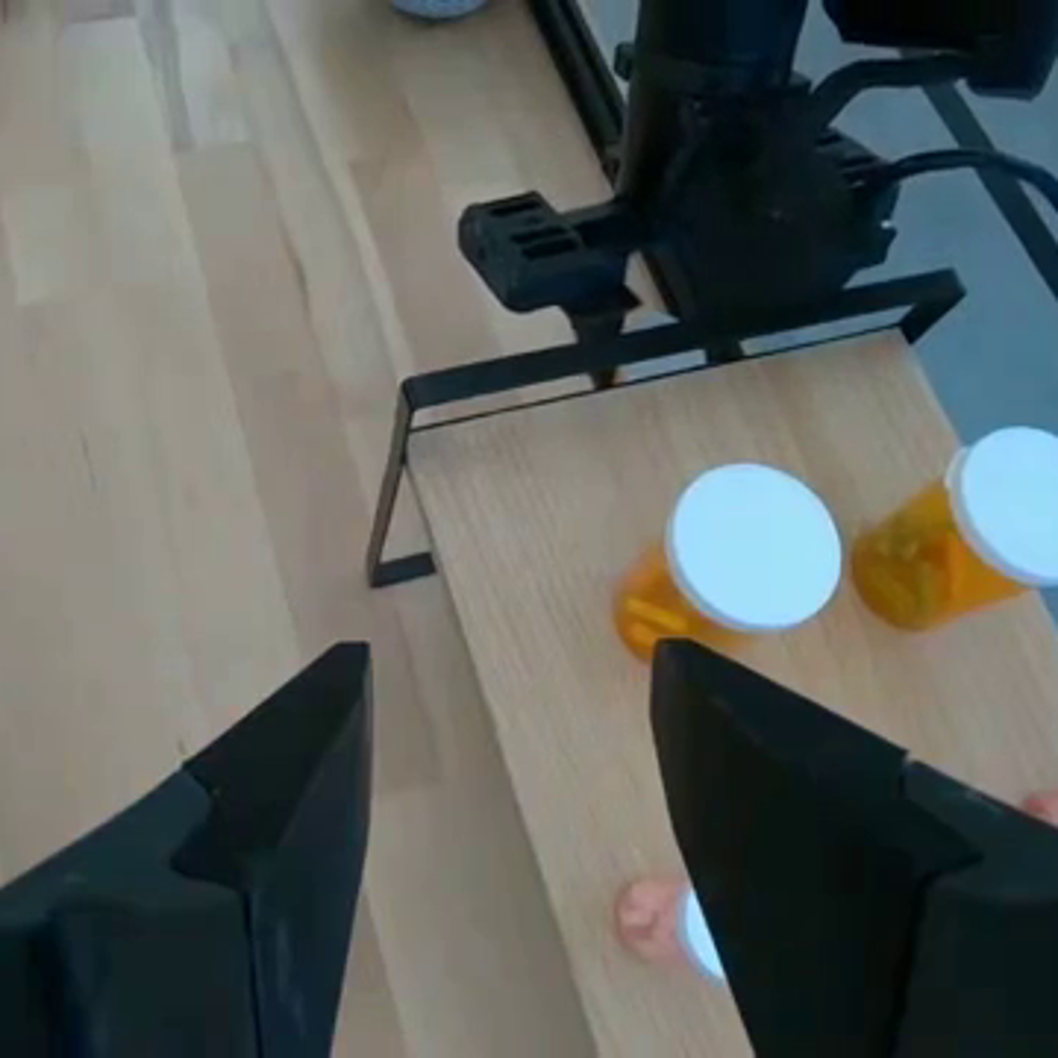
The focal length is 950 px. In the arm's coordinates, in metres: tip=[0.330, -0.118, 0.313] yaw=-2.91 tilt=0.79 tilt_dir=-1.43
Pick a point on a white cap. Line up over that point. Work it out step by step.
White cap: at (750, 539)
Spot straight below the gripper: (393, 880)
Error right in the image ~ 0.082 m
Error up in the image ~ 0.071 m
Image right, in the arm's axes = (cos(yaw), sin(yaw)) = (cos(-2.91), sin(-2.91)) = (-0.973, -0.230)
Image up, in the arm's axes = (-sin(yaw), cos(yaw)) = (0.230, -0.973)
Move = error right * image right + error up * image up = 0.082 * (-0.973, -0.230) + 0.071 * (0.230, -0.973) = (-0.063, -0.088) m
New position = tip + move = (0.330, -0.118) + (-0.063, -0.088) = (0.267, -0.206) m
Distance to move = sqrt((-0.063)**2 + (-0.088)**2) = 0.108 m
Already lined up (within 0.02 m)? 0.108 >= 0.02, so no
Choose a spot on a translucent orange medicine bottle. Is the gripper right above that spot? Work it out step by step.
Translucent orange medicine bottle: at (1006, 530)
Spot straight below the gripper: (393, 880)
Error right in the image ~ 0.158 m
Error up in the image ~ 0.079 m
Image right, in the arm's axes = (cos(yaw), sin(yaw)) = (cos(-2.91), sin(-2.91)) = (-0.973, -0.230)
Image up, in the arm's axes = (-sin(yaw), cos(yaw)) = (0.230, -0.973)
Move = error right * image right + error up * image up = 0.158 * (-0.973, -0.230) + 0.079 * (0.230, -0.973) = (-0.136, -0.113) m
New position = tip + move = (0.330, -0.118) + (-0.136, -0.113) = (0.194, -0.231) m
Distance to move = sqrt((-0.136)**2 + (-0.113)**2) = 0.177 m
Lined up (within 0.02 m)? 0.177 >= 0.02, so no
